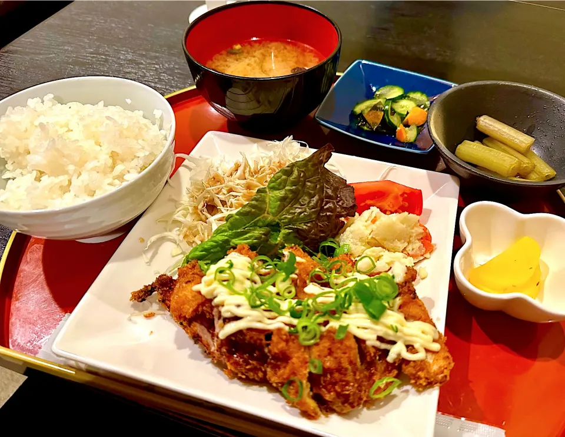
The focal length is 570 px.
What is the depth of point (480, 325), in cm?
35.2
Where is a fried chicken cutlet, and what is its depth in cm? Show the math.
Location: (293, 356)
Endpoints: (133, 299), (444, 381)
Apparent span = sqrt((444 - 133)^2 + (381 - 299)^2) = 322 px
Real span ≈ 17.0 cm
Depth = focal length * real span / apparent span = 570 * 17.0 / 322 = 30.1 cm
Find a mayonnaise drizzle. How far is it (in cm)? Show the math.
Location: (350, 317)
Endpoints: (195, 285), (440, 346)
Apparent span = sqrt((440 - 195)^2 + (346 - 285)^2) = 252 px
Real span ≈ 13.4 cm
Depth = focal length * real span / apparent span = 570 * 13.4 / 252 = 30.3 cm
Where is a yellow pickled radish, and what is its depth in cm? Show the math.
Location: (511, 270)
Endpoints: (472, 284), (539, 259)
Apparent span = sqrt((539 - 472)^2 + (284 - 259)^2) = 72 px
Real span ≈ 4.3 cm
Depth = focal length * real span / apparent span = 570 * 4.3 / 72 = 34.0 cm
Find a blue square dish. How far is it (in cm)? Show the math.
Location: (364, 90)
Endpoints: (322, 102), (455, 84)
Apparent span = sqrt((455 - 322)^2 + (102 - 84)^2) = 134 px
Real span ≈ 11.7 cm
Depth = focal length * real span / apparent span = 570 * 11.7 / 134 = 49.8 cm
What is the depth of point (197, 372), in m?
0.320
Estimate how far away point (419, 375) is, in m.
0.300
